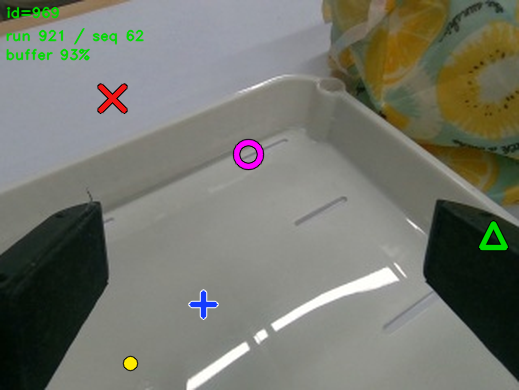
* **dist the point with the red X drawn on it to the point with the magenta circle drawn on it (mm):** 118
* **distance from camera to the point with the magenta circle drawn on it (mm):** 217
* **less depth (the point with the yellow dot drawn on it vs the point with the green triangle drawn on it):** point with the green triangle drawn on it
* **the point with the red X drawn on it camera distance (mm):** 252
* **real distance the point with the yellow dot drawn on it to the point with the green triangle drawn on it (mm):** 136
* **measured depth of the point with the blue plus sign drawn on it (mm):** 159
